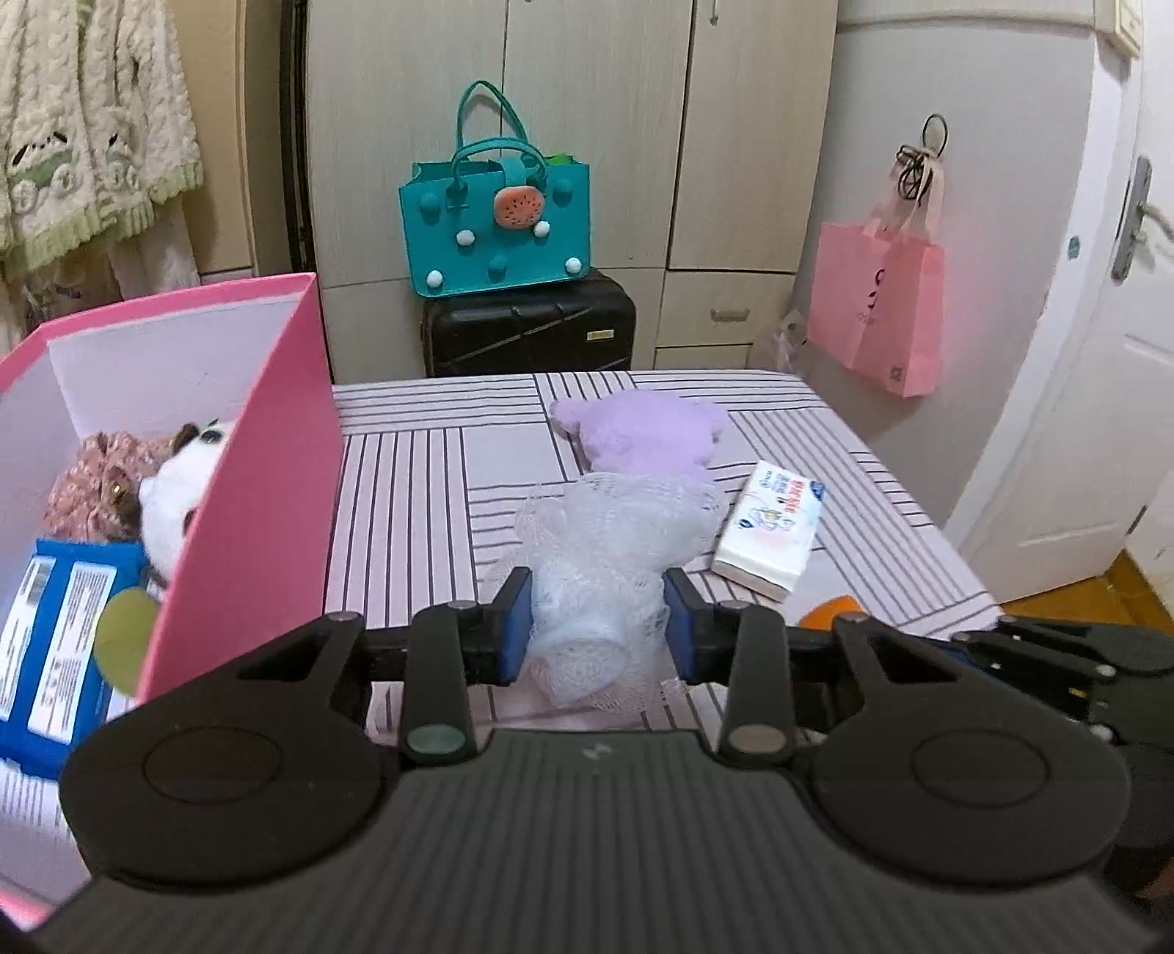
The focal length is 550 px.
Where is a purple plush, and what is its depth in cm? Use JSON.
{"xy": [629, 432], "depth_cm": 28.7}
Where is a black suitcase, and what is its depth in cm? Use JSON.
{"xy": [569, 326], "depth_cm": 87.2}
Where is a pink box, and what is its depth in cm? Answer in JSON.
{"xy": [238, 352], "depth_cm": 25.0}
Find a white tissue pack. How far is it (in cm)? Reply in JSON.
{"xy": [764, 548], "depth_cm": 24.4}
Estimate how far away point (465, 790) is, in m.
0.048
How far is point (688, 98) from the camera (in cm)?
88.9
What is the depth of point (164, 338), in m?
0.231
